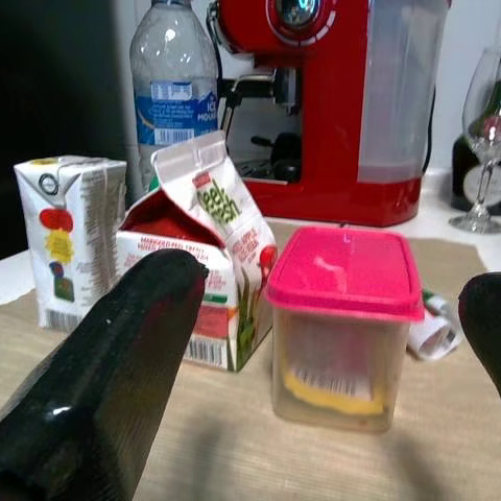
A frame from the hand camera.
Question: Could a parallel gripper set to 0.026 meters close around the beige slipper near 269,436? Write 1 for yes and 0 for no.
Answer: There isn't a beige slipper in this view.

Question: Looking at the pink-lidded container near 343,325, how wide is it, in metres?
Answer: 0.053 meters

